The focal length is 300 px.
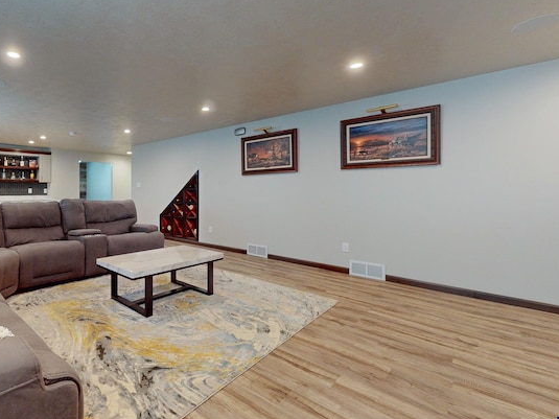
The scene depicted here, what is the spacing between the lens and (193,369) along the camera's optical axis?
71.7 inches

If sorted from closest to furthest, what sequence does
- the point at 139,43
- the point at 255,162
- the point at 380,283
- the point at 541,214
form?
the point at 139,43, the point at 541,214, the point at 380,283, the point at 255,162

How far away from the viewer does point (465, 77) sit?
322 cm

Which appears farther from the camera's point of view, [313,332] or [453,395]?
[313,332]

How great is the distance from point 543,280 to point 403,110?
87.3 inches

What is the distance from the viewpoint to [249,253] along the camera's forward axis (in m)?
5.11

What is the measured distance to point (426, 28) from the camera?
2.24 metres

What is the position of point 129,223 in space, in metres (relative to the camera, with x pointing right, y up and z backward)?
(-2.34, -0.21, -4.54)

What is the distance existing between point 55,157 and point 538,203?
31.7 feet

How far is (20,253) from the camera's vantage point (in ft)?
9.85

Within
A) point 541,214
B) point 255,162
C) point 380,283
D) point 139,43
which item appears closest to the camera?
point 139,43

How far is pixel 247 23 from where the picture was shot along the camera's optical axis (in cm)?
212

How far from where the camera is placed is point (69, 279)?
11.2 ft

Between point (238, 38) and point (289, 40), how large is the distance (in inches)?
15.8

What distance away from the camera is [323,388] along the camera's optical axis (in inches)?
67.2

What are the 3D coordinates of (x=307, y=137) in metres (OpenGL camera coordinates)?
(0.41, 1.06, -4.42)

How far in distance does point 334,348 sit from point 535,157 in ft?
8.62

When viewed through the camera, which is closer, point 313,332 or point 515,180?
point 313,332

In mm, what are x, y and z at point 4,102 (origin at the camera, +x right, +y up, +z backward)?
(-3610, 1397, -3782)

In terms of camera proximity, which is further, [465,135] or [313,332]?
[465,135]

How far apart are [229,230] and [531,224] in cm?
418

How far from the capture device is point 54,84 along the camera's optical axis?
317 centimetres

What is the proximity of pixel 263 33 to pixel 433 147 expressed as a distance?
2269 millimetres
